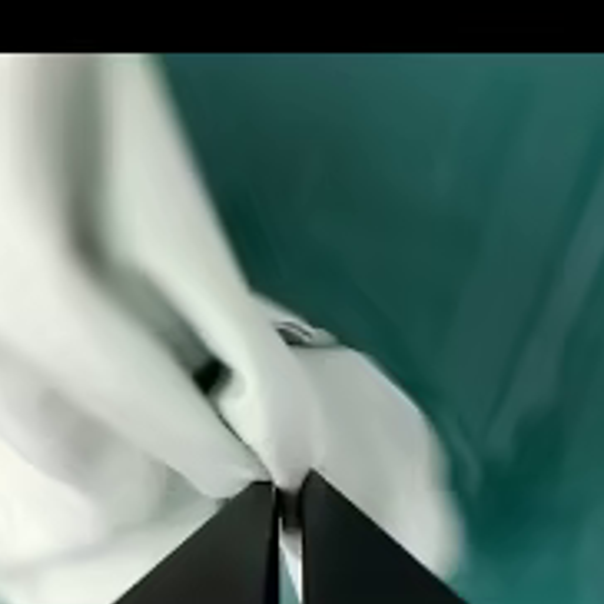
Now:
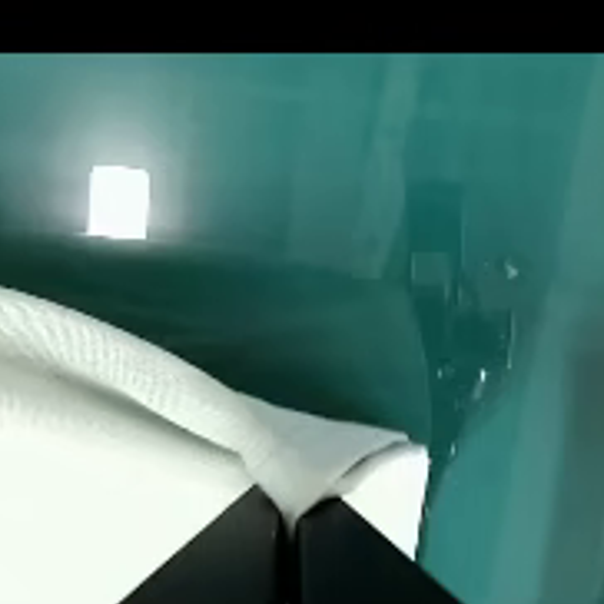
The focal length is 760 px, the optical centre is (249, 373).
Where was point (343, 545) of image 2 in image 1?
on the gripper
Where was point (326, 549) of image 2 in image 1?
on the gripper
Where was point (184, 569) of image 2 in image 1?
on the gripper
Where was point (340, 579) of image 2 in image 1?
on the gripper
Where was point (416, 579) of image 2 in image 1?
on the gripper
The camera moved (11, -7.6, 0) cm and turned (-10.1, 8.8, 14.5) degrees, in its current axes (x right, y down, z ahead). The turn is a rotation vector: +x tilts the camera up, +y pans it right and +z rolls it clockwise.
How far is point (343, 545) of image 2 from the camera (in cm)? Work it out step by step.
Same point in image 1: it moves with the camera, so can't triangulate
Estimated depth ≈ 12.6 cm
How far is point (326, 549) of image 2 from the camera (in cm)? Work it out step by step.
Same point in image 1: it moves with the camera, so can't triangulate
Estimated depth ≈ 12.6 cm
